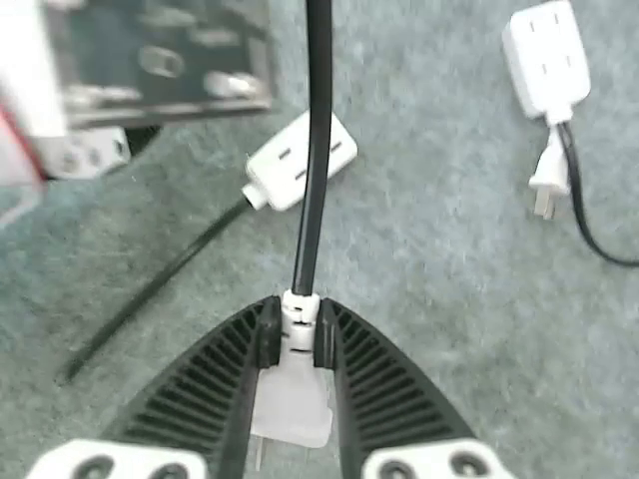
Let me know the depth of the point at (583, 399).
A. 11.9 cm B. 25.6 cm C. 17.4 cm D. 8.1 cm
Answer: B. 25.6 cm
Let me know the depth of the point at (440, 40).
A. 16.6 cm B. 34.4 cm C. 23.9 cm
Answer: C. 23.9 cm
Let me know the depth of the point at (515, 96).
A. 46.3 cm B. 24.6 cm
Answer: B. 24.6 cm
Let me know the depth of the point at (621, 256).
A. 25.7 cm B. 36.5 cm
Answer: A. 25.7 cm
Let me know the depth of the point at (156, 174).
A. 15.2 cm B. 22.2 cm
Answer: B. 22.2 cm
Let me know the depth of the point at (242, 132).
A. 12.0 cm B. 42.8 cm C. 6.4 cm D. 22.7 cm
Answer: D. 22.7 cm
